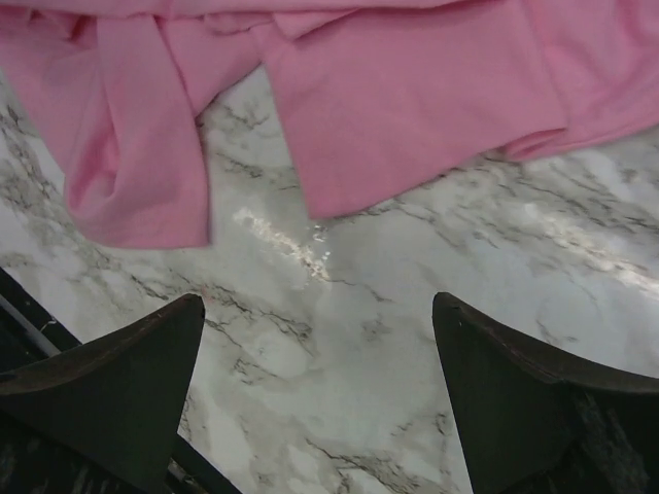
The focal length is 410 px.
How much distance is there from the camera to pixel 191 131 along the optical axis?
231 millimetres

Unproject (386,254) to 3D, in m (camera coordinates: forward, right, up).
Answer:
(0.213, 0.029, -0.003)

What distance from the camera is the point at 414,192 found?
20.7 cm

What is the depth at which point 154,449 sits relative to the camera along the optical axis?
0.107 meters

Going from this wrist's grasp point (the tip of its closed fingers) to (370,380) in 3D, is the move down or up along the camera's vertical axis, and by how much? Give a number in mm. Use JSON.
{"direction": "down", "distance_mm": 53}

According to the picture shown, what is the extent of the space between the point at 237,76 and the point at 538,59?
0.506 ft

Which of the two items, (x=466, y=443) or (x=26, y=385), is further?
(x=466, y=443)

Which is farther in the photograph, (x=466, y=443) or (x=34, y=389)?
(x=466, y=443)

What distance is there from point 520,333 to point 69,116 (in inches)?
11.41

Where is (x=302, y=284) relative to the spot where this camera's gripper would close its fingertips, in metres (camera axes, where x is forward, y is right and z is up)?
(0.079, -0.011, 0.000)

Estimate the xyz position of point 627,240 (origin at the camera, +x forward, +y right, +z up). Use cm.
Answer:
(18.3, 13.5, 0.4)

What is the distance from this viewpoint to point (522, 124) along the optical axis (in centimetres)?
18.7

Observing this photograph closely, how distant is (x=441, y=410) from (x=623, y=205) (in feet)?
0.437

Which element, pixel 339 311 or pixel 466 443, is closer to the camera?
pixel 466 443

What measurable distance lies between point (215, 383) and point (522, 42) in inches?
9.84

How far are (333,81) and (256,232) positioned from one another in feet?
0.302

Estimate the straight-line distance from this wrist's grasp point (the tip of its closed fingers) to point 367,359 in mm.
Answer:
88

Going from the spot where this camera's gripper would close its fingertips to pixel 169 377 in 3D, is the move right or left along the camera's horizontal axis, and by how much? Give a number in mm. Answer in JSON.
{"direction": "left", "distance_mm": 41}

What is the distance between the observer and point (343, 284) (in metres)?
0.222

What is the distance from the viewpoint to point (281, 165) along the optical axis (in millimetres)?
225

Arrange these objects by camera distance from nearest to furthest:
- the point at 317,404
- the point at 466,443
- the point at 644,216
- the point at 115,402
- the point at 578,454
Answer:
the point at 578,454 → the point at 115,402 → the point at 466,443 → the point at 644,216 → the point at 317,404

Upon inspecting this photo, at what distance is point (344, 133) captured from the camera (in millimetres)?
213

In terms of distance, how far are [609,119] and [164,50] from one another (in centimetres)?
23.3

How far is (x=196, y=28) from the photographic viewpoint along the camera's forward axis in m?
0.231

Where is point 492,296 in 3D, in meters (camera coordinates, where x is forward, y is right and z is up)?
(0.201, 0.080, -0.024)

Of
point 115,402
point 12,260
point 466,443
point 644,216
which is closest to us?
point 115,402

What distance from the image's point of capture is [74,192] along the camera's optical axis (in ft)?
0.785
